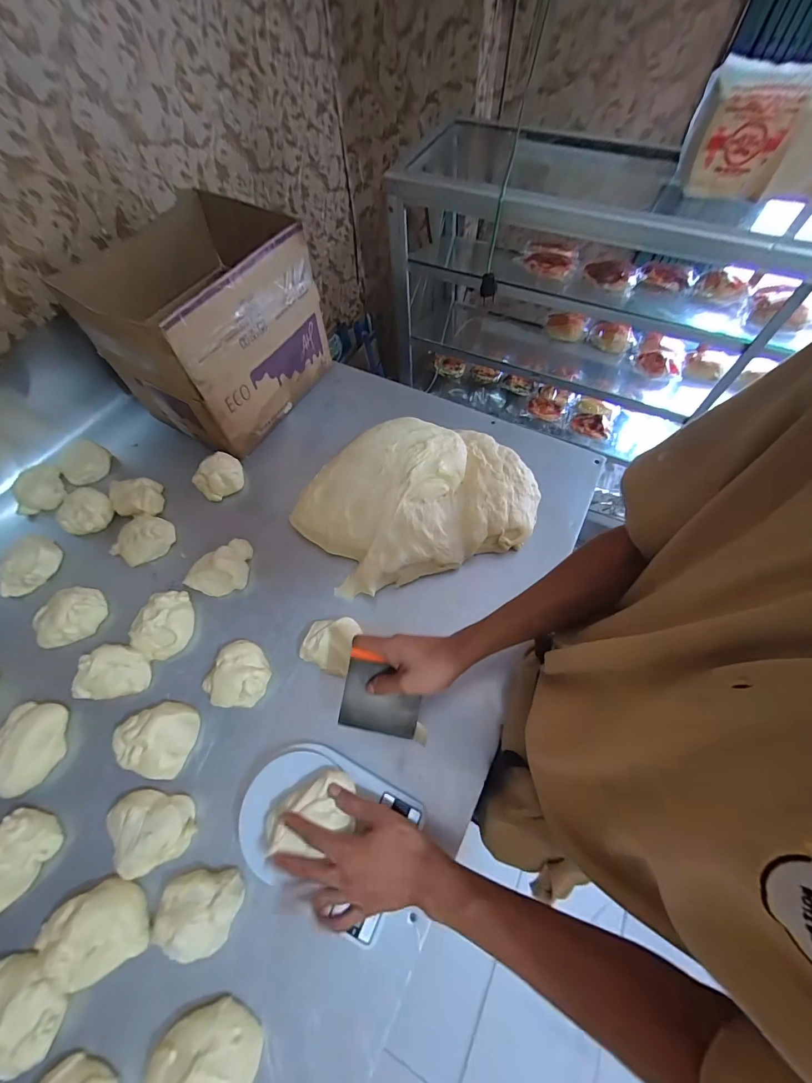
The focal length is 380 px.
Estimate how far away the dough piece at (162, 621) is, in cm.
61.1
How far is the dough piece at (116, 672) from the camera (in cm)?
57.7
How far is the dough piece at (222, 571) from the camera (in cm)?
64.9
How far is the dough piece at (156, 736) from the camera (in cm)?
53.7
